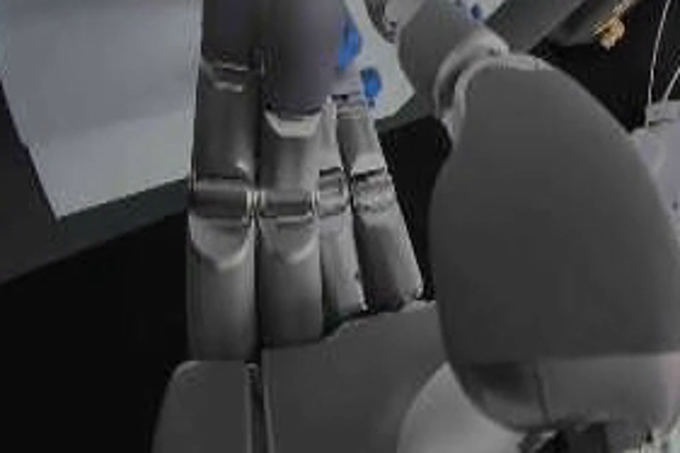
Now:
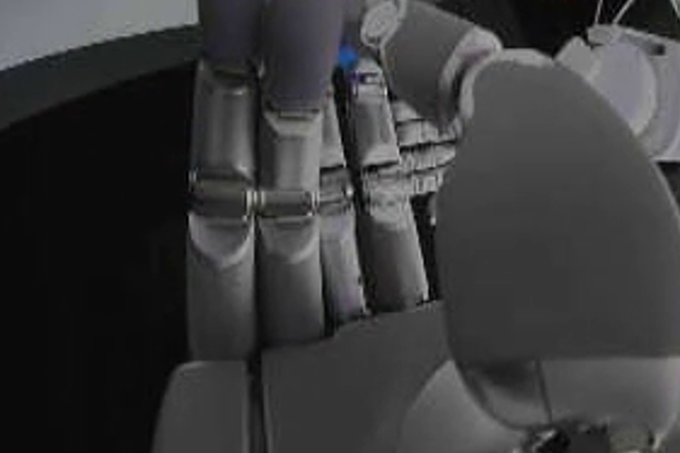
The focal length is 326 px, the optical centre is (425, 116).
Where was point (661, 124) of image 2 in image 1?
out of view
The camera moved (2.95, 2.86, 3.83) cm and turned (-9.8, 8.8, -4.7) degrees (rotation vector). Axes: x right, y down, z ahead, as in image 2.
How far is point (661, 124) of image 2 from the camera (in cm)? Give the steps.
In image 1: out of view, so can't triangulate
Depth ≈ 28.9 cm
